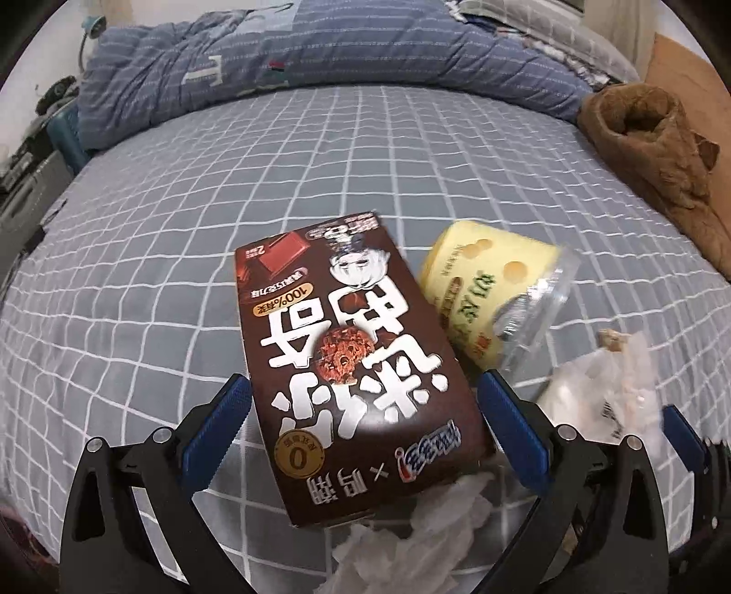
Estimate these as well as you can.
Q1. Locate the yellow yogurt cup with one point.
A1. (484, 292)

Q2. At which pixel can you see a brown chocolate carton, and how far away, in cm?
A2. (346, 357), 12cm

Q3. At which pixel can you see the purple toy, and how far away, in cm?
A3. This image doesn't seem to have a purple toy in it.

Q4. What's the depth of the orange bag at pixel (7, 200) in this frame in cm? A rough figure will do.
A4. The camera can't see the orange bag from here.

